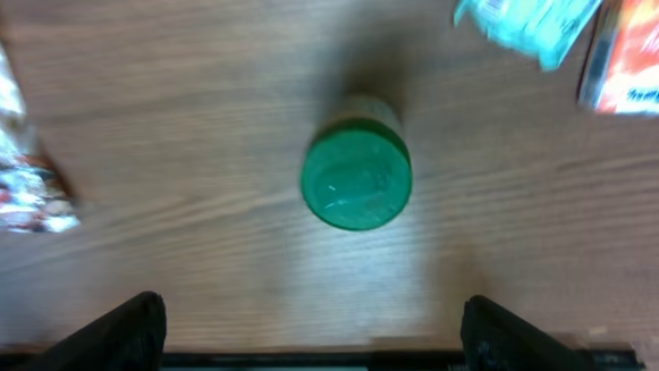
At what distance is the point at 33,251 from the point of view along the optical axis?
383 mm

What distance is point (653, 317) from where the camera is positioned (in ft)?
1.100

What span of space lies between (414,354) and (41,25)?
1.436ft

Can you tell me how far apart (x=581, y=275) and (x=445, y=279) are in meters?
0.113

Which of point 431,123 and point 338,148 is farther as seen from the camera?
point 431,123

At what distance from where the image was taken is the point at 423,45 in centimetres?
25.1

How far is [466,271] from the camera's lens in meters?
0.334

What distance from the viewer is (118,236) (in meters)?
0.360

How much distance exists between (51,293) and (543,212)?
51.4 centimetres

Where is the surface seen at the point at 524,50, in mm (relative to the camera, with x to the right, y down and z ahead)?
(128, -89, 242)

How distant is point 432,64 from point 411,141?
0.058 meters

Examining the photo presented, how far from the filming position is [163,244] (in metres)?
0.357

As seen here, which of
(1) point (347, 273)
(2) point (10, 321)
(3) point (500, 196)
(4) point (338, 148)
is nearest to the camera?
(4) point (338, 148)

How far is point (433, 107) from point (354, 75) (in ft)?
0.204

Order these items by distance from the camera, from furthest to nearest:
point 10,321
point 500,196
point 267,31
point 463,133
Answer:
point 10,321 → point 500,196 → point 463,133 → point 267,31

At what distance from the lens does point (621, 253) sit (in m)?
0.310

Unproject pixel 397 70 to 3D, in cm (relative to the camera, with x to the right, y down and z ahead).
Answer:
(4.8, -8.1, 26.0)

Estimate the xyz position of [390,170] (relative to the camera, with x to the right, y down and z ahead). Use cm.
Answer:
(3.2, -0.8, 19.6)

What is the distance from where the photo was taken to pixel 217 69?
0.893 feet

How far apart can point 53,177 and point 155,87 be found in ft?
0.463

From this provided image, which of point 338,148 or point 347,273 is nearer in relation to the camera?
point 338,148

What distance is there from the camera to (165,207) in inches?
13.23

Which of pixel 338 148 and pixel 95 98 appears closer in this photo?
pixel 338 148
